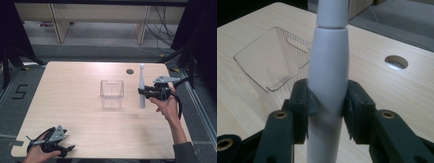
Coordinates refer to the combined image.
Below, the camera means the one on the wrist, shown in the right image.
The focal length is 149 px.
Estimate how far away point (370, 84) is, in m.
0.308
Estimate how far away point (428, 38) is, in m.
1.383
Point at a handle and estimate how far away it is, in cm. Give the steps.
Location: (329, 88)
Edge pixels: (308, 79), (347, 82)
Size in pixels = √((347 − 308)² + (82 − 79)²) = 39 px
Actual size ≈ 2.3 cm
Depth = focal length × actual size / size in pixels = 149 × 2.3 / 39 = 8.8 cm
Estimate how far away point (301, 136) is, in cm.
7.5
